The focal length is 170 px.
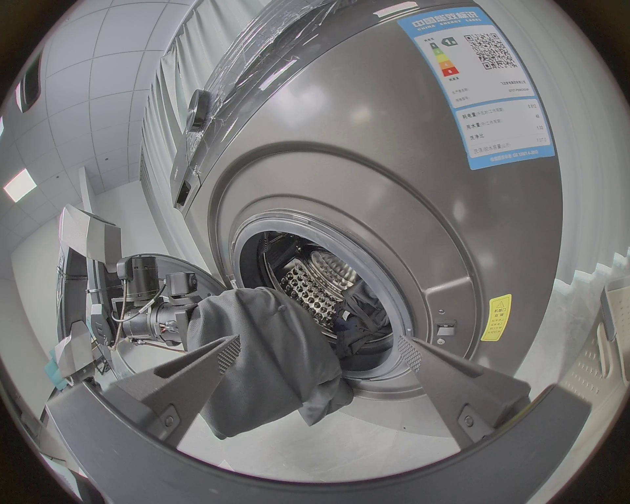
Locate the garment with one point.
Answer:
[269,353]

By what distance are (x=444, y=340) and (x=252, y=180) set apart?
275 mm

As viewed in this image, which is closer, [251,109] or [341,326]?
[251,109]

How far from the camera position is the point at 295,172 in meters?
0.149

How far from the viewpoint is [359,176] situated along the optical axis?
120mm

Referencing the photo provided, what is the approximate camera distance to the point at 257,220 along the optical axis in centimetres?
20.8

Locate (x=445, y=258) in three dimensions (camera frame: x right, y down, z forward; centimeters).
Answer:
(9.8, 0.5, 11.0)

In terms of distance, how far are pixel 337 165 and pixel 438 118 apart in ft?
0.257

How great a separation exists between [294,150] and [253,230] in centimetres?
12.3

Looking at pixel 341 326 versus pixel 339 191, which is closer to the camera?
pixel 339 191

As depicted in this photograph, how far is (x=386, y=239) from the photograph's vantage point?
0.442ft

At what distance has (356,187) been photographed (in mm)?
126

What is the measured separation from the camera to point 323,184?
0.463 ft

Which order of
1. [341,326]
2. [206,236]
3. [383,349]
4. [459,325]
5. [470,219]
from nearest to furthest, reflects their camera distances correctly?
[470,219]
[459,325]
[383,349]
[206,236]
[341,326]

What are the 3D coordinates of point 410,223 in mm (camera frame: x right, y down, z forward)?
(70, -21, 115)

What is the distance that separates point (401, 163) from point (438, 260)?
7.7 centimetres

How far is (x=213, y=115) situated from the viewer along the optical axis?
15.0 centimetres

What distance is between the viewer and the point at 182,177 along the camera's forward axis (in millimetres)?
261
